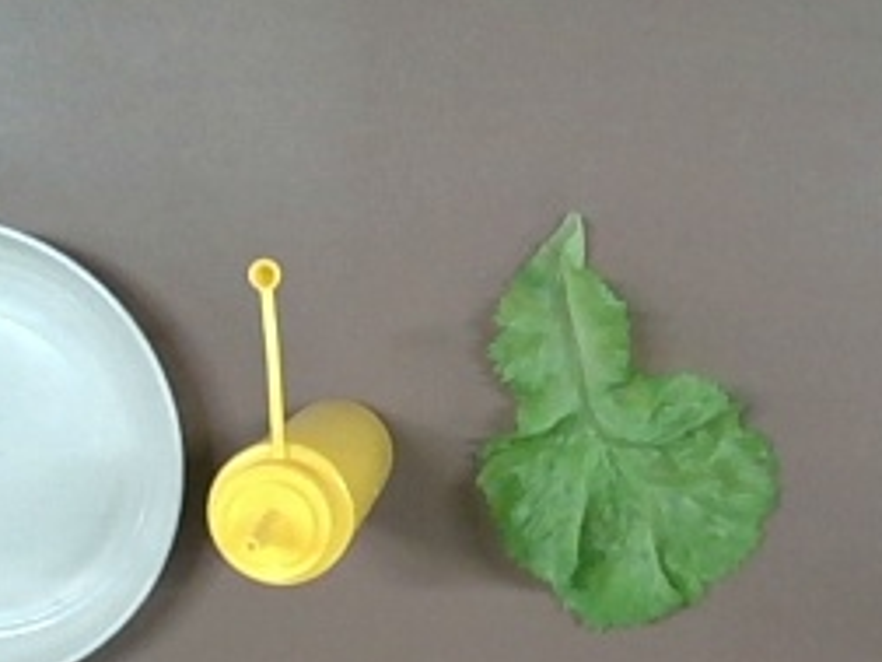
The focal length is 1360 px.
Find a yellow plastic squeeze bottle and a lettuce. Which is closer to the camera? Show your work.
Yellow plastic squeeze bottle: at (292, 499), depth ~ 42.6 cm
Lettuce: at (628, 488), depth ~ 56.6 cm
Compare the depths: 42.6 < 56.6
Answer: yellow plastic squeeze bottle
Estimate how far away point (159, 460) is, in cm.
56.7
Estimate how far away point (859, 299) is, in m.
0.568
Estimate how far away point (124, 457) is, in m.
0.574
